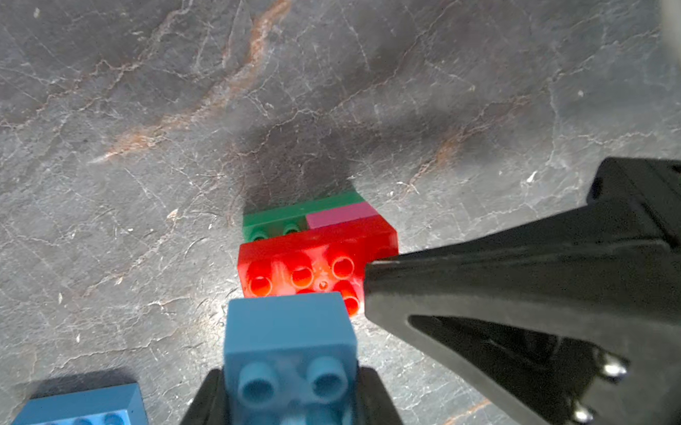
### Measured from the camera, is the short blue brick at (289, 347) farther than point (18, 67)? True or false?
false

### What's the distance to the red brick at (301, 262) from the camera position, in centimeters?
14

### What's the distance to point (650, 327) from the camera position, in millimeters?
87

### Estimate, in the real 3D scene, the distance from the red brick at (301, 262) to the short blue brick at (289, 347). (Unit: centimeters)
6

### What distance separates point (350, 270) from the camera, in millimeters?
137

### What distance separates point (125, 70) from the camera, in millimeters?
147

